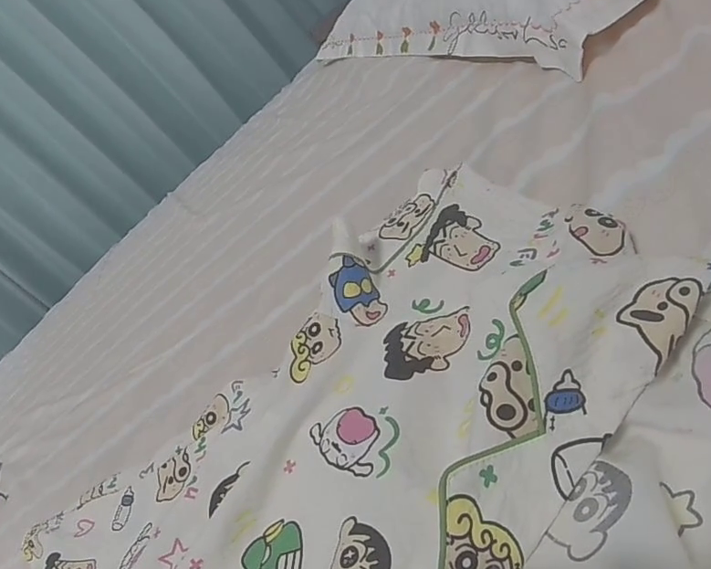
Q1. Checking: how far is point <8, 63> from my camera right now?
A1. 112.8cm

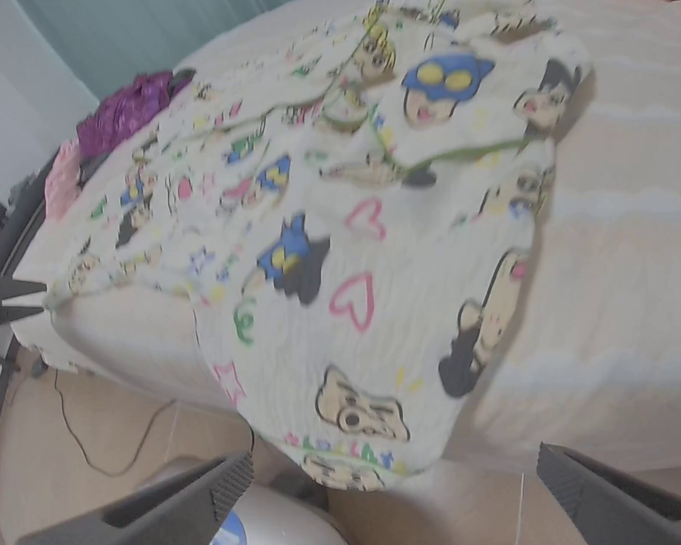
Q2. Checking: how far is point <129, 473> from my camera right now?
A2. 66.3cm

